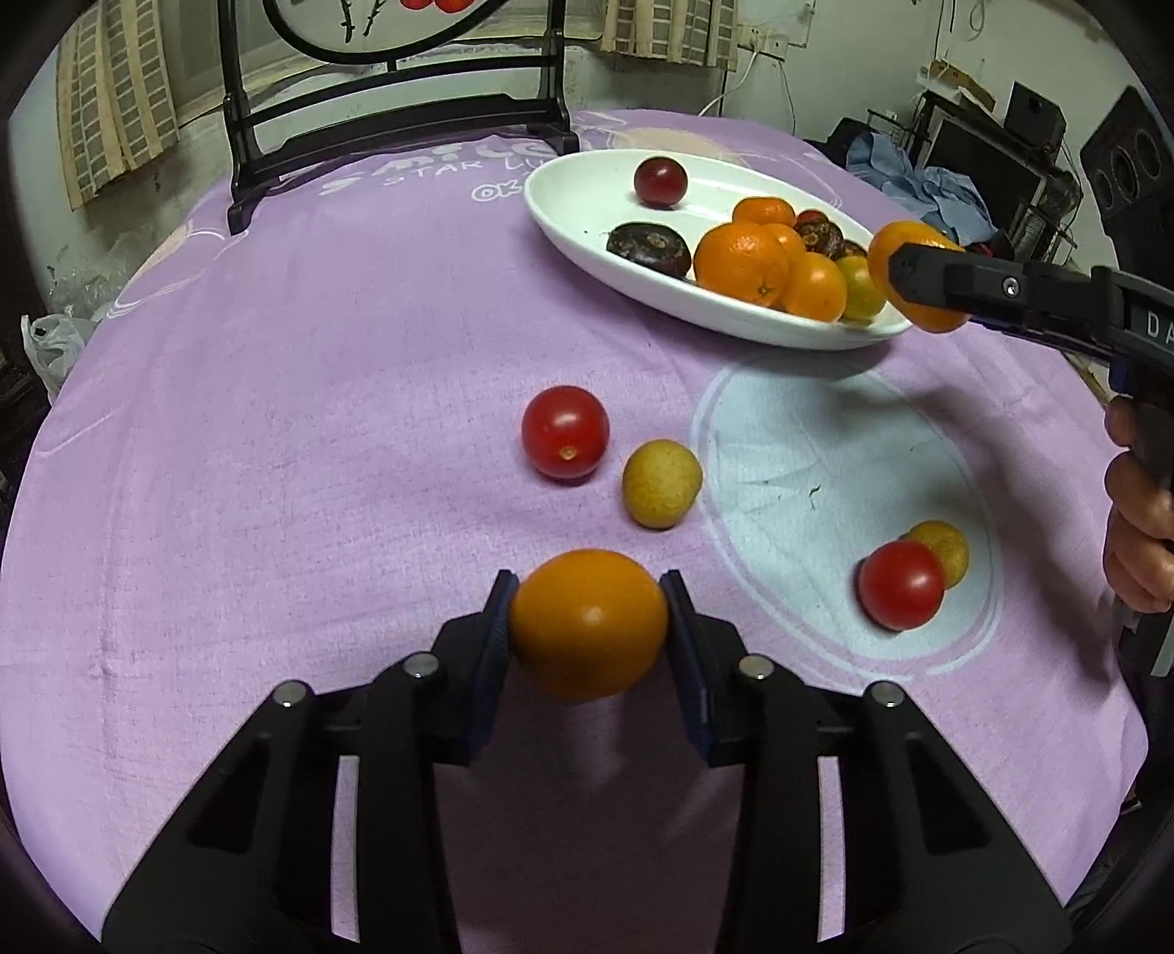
> which is nearer, the yellow-green fruit at <662, 475> or the dark fruit at <662, 180>
the yellow-green fruit
> Ignore everything else; how wide is the yellow-green fruit at <662, 475>? I need it in cm. A rough figure will do. Spell it out.
two centimetres
> Distance from the white plate at <577, 197> to the yellow-green fruit at <662, 475>? I need it in cm. A rough figure will do. Spell it out.
twenty-two centimetres
> I'd like the distance from the camera to the white plate. I need it in cm. A rough figure will do. Spell it out.
twenty-six centimetres
